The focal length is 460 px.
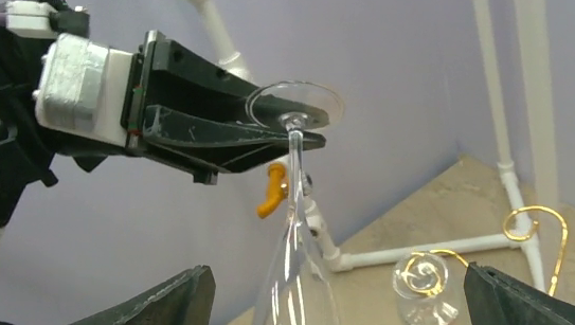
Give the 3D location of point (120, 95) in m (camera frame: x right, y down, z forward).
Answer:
(-0.100, -0.040, 0.293)

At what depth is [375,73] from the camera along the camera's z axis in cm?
88.4

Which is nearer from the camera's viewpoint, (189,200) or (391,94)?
(189,200)

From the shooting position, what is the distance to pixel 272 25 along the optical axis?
0.774 metres

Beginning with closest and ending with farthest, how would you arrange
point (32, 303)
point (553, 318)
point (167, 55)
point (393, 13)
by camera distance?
1. point (553, 318)
2. point (167, 55)
3. point (32, 303)
4. point (393, 13)

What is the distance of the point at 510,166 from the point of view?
0.885 m

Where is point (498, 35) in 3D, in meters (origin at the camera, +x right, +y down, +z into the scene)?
(0.361, -0.218, 0.751)

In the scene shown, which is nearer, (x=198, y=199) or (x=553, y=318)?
(x=553, y=318)

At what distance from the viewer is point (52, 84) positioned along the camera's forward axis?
24.9cm

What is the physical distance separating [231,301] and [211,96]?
2.276ft

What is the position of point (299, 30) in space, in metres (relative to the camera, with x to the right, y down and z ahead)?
(0.022, -0.226, 0.794)

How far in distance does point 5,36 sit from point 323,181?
2.184 ft

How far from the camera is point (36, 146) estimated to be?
35.4 cm

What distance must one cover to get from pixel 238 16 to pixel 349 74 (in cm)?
23.5

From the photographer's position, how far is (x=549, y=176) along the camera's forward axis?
1.510 feet

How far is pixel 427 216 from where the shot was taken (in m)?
0.927

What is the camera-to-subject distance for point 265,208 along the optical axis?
0.661 m

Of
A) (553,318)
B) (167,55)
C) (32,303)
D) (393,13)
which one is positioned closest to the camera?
(553,318)

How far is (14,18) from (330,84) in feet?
1.990

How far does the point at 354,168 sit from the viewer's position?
93.8cm

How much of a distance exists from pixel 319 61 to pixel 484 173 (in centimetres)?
44.3

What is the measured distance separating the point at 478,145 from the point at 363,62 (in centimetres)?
33.4
